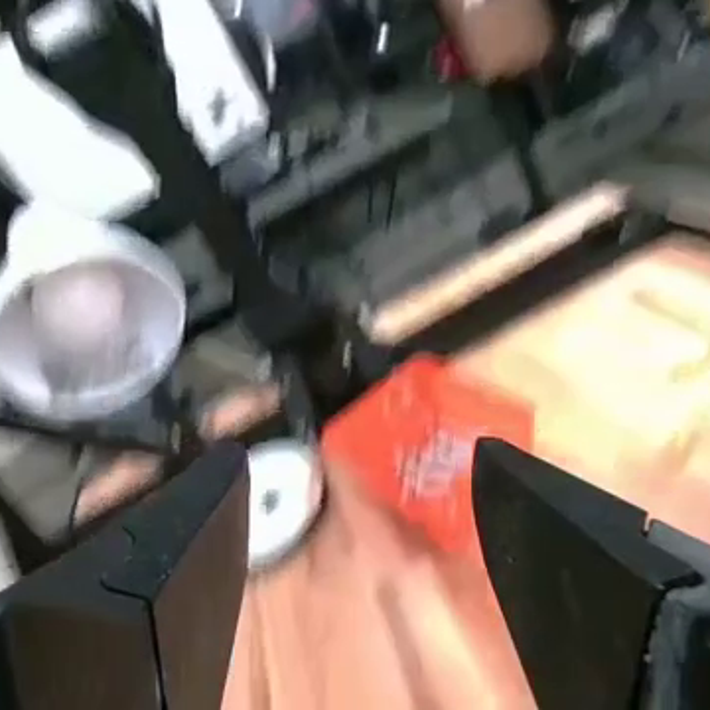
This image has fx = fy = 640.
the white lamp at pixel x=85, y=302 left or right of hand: left
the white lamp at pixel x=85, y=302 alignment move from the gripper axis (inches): left by 6.4, down by 2.5
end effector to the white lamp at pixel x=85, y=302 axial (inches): 12.6
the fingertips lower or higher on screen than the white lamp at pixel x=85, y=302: lower
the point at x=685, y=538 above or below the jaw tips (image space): below
